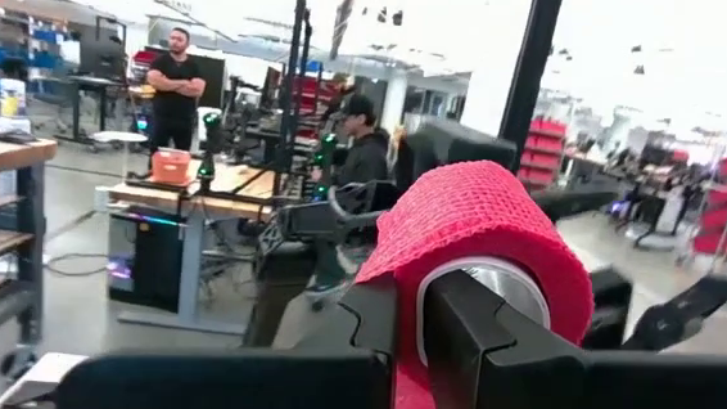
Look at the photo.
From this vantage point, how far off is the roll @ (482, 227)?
It's roughly 85 mm from the lens.
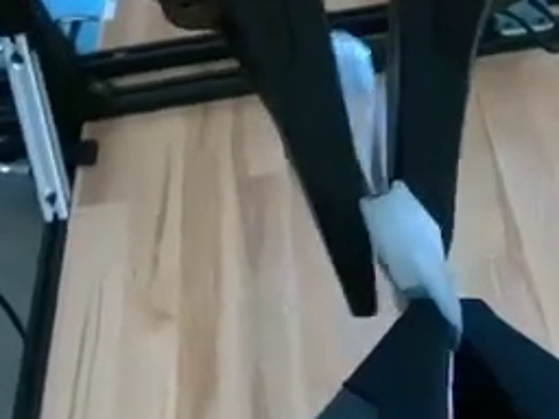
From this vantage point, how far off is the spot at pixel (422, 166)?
It's roughly 110 mm from the lens.
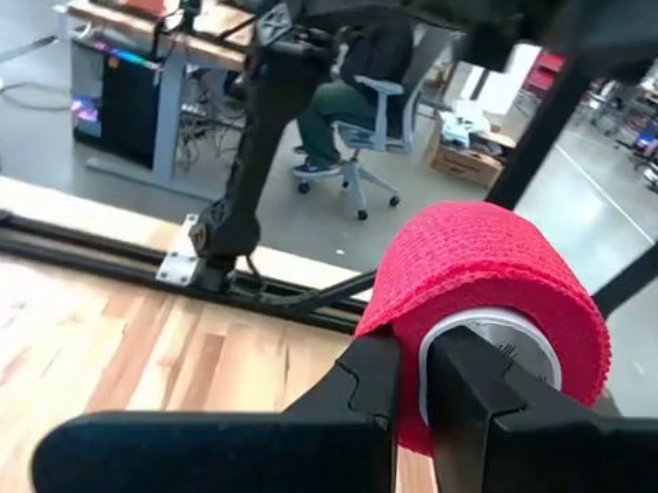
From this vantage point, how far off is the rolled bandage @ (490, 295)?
It's roughly 84 mm from the lens.
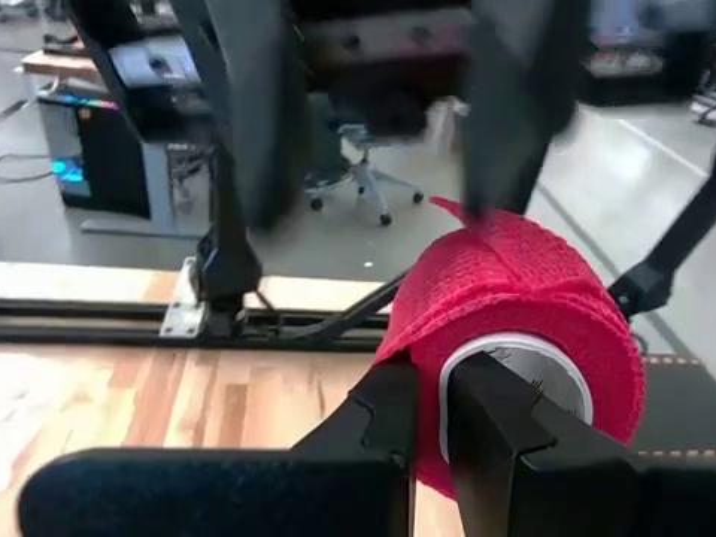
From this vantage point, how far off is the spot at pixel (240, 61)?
It's roughly 115 mm from the lens.
